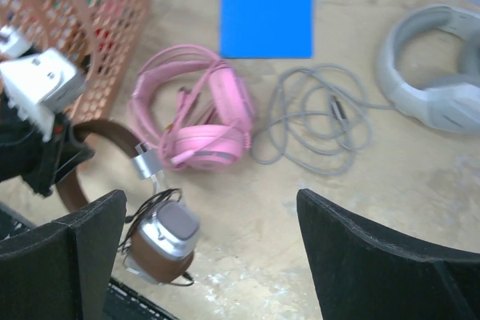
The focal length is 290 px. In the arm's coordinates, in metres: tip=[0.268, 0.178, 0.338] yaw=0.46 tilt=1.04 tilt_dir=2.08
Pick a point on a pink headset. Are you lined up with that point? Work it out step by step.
Pink headset: at (201, 145)
Spot straight below the gripper: (227, 202)
Offset right in the image ≈ -0.032 m
Offset up in the image ≈ 0.074 m
Image right, in the arm's axes = (cos(yaw), sin(yaw)) = (cos(0.46), sin(0.46)) = (0.896, 0.444)
Image up, in the arm's axes = (-sin(yaw), cos(yaw)) = (-0.444, 0.896)
Move = offset right × image right + offset up × image up = -0.032 × (0.896, 0.444) + 0.074 × (-0.444, 0.896) = (-0.062, 0.052) m
Target = tip + move = (0.268, 0.178) + (-0.062, 0.052) = (0.206, 0.230) m
Distance to move = √((-0.062)² + 0.052²) = 0.081 m
Lined up (within 0.02 m)? 0.081 ≥ 0.02, so no
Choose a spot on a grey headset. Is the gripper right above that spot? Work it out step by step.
Grey headset: at (449, 105)
Spot straight below the gripper: (227, 202)
Offset right in the image ≈ 0.309 m
Offset up in the image ≈ 0.132 m
Image right, in the arm's axes = (cos(yaw), sin(yaw)) = (cos(0.46), sin(0.46)) = (0.896, 0.444)
Image up, in the arm's axes = (-sin(yaw), cos(yaw)) = (-0.444, 0.896)
Move = offset right × image right + offset up × image up = 0.309 × (0.896, 0.444) + 0.132 × (-0.444, 0.896) = (0.218, 0.255) m
Target = tip + move = (0.268, 0.178) + (0.218, 0.255) = (0.486, 0.433) m
Distance to move = √(0.218² + 0.255²) = 0.335 m
Lined up (within 0.02 m)? 0.335 ≥ 0.02, so no
